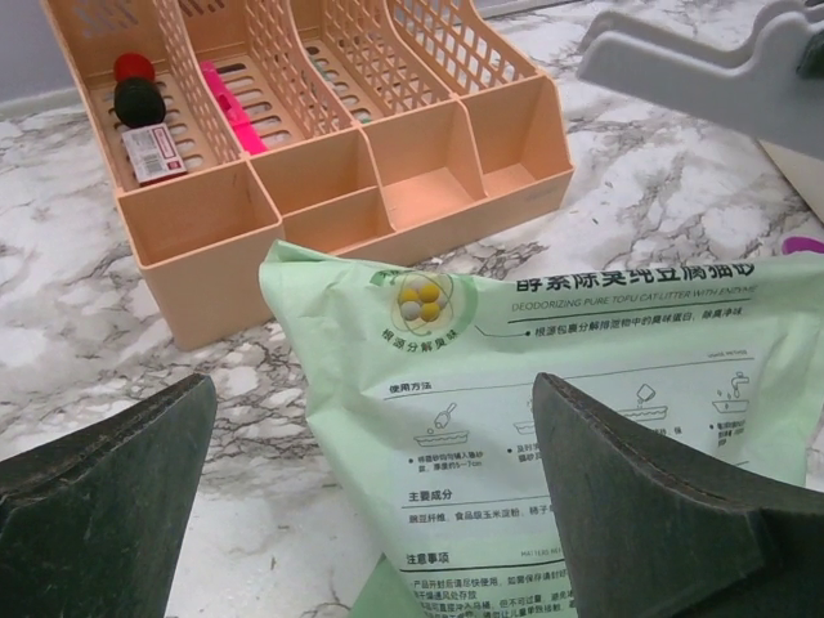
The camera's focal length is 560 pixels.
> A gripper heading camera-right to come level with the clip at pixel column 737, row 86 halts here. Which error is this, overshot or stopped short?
stopped short
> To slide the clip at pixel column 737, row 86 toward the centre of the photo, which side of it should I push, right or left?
right
